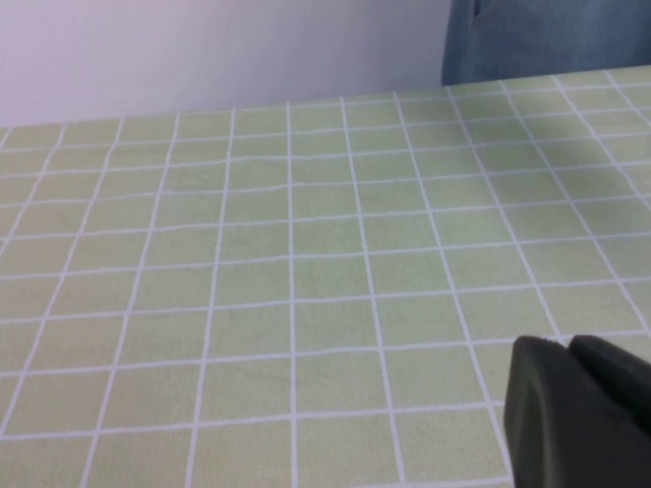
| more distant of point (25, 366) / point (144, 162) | Point (144, 162). |
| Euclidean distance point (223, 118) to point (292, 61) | 20 centimetres. |
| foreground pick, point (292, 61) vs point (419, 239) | Point (419, 239). |
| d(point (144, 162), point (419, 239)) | 28 centimetres. |
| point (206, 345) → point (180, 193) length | 18 centimetres. |
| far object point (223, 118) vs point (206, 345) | Point (223, 118). |
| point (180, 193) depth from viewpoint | 53 centimetres. |
